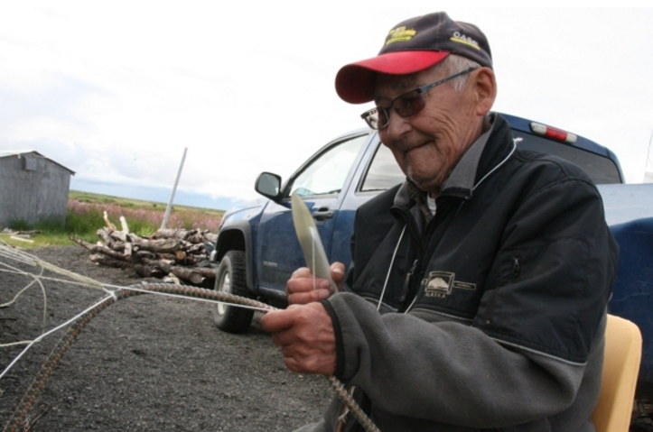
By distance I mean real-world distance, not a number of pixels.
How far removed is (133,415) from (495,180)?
2593 millimetres

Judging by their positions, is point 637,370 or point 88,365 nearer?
point 637,370

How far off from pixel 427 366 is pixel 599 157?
3290 millimetres

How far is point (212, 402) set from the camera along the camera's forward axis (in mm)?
3619

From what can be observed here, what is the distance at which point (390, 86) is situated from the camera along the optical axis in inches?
67.1

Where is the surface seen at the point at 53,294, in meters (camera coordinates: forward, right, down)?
(6.54, -3.19, 0.92)

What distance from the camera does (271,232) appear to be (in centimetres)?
520

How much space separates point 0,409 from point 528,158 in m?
2.82

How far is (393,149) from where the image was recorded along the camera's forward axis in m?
1.77

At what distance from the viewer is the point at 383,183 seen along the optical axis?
150 inches

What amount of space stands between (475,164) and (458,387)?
2.05 feet

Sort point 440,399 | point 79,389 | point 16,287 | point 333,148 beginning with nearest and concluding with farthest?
point 440,399
point 79,389
point 333,148
point 16,287

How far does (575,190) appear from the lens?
128 centimetres

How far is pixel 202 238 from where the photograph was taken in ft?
40.5

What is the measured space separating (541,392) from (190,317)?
5676 mm

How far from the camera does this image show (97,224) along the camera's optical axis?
19078 mm

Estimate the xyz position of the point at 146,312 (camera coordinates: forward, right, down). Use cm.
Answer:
(631, -203, 109)

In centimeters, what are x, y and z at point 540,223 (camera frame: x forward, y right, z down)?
(124, 48, 2)

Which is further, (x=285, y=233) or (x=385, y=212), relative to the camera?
(x=285, y=233)

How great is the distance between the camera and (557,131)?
11.8 ft

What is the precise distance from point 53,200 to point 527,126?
63.4ft

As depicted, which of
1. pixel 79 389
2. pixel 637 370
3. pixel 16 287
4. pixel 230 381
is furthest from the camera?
pixel 16 287
